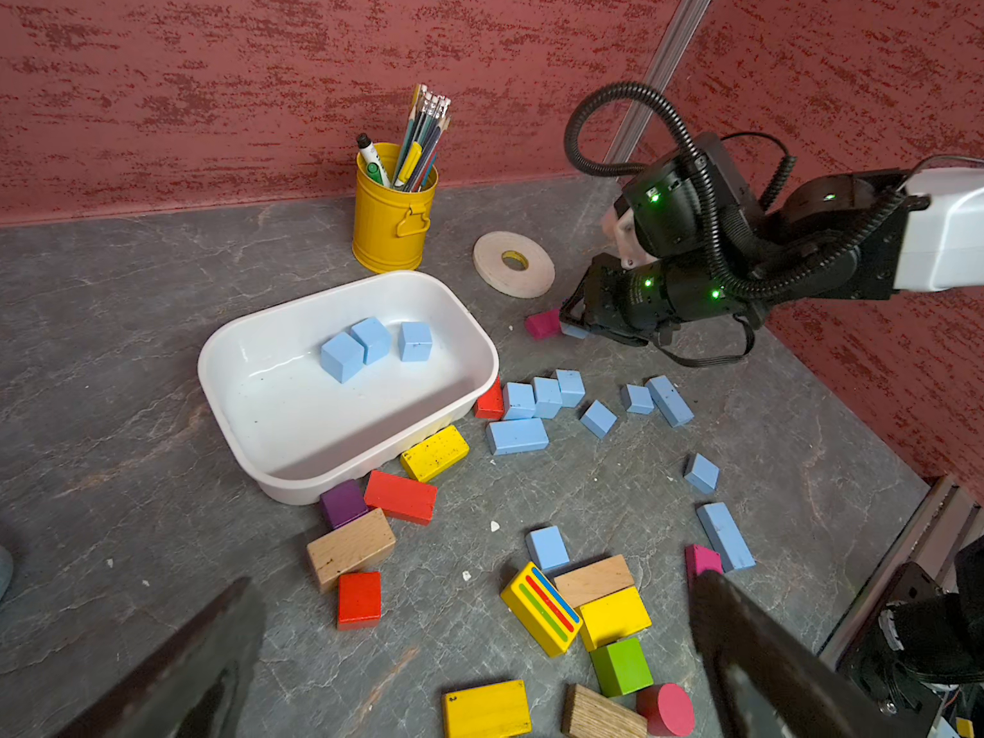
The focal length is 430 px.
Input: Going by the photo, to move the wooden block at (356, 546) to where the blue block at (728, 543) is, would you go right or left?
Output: right
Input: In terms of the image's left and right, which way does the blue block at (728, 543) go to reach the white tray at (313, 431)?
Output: left
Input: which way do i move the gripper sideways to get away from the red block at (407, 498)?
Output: right
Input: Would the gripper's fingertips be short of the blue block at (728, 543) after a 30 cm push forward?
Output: no
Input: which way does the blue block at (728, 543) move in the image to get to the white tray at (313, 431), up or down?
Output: up
